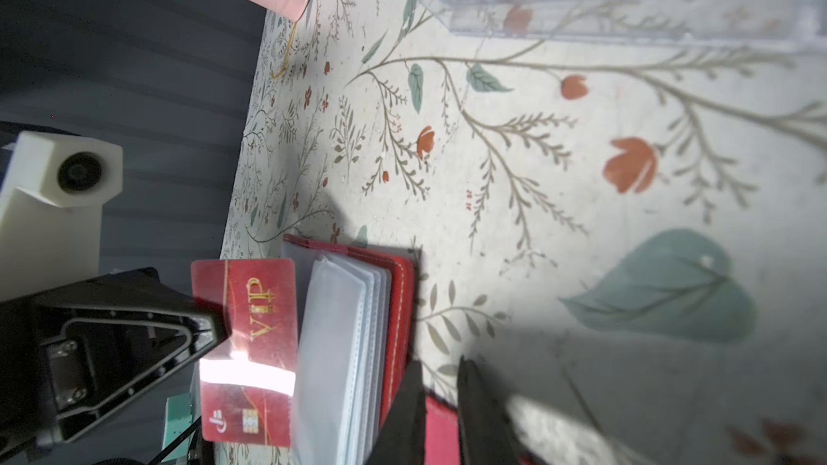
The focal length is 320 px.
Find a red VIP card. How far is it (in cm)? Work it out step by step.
Pixel: (249, 367)
Opposite edges: (242, 259), (252, 443)
Apparent size = sqrt((252 - 242)**2 + (443 - 259)**2) = 184 px
Real size ~ 8.2 cm
Distance from the camera = focal length * real size / apparent size = 320 * 8.2 / 184 = 14.3 cm
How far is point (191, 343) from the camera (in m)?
0.15
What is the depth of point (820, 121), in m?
0.05
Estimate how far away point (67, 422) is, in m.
0.14
